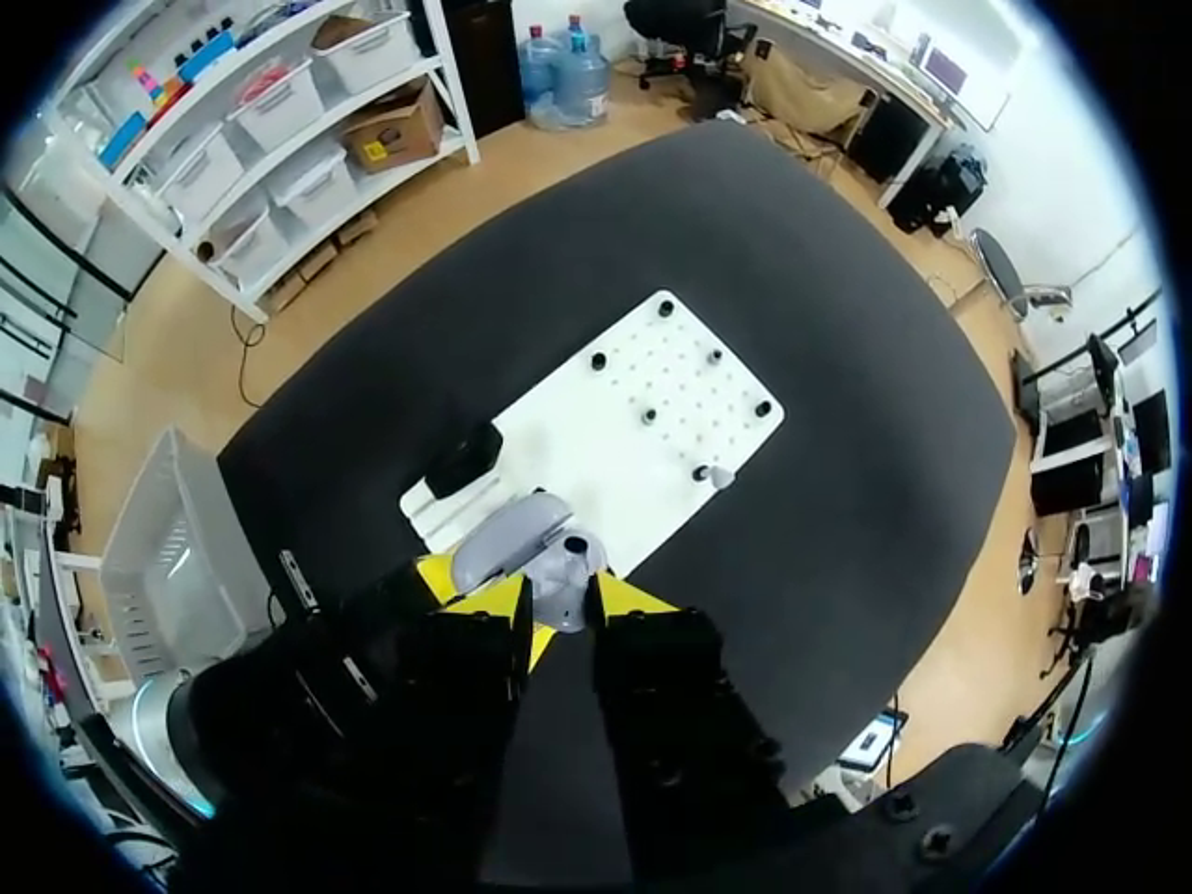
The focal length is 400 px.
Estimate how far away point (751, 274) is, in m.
0.348
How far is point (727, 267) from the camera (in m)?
0.350
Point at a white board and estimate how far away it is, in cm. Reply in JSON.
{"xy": [582, 442], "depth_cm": 30.5}
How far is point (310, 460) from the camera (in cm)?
31.4
